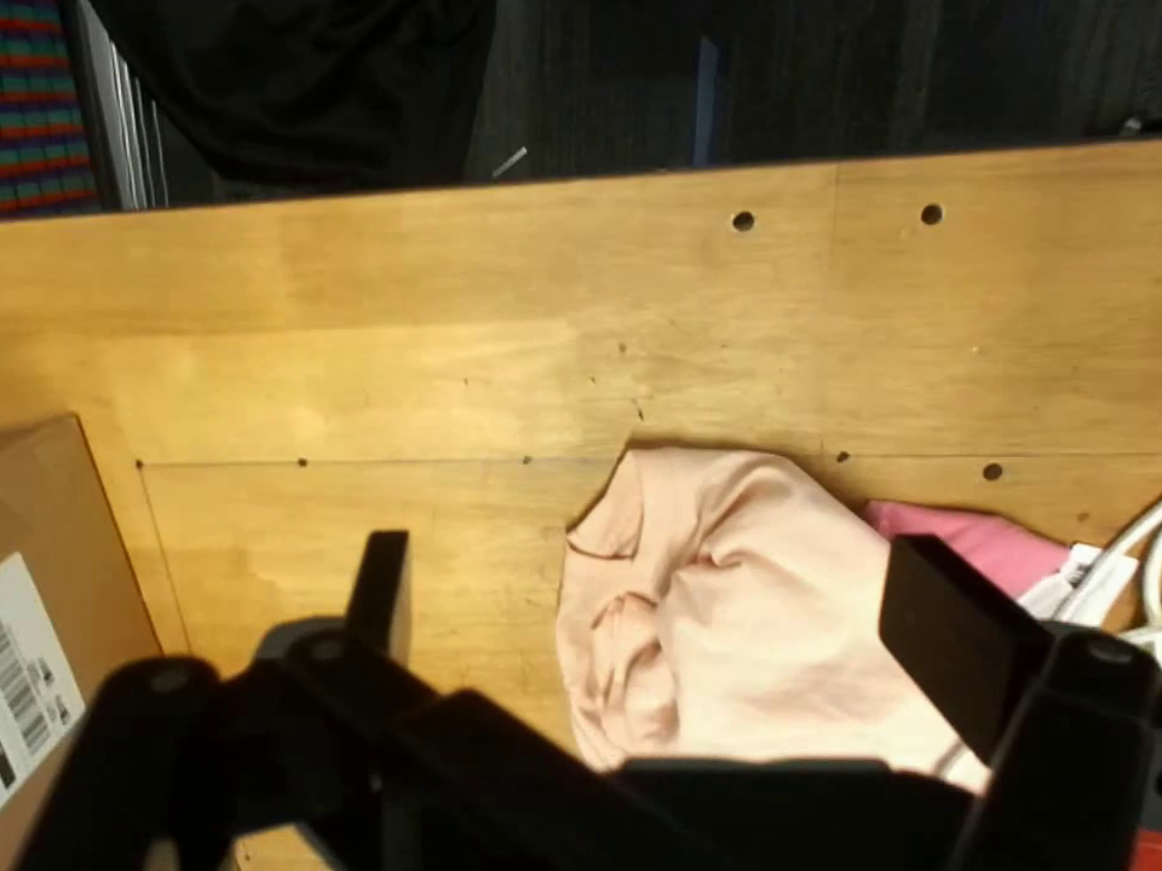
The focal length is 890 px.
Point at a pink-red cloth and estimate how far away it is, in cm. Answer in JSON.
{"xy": [1014, 554], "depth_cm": 43.0}
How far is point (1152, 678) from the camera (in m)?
0.110
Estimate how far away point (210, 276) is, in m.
0.473
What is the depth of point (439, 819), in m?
0.092
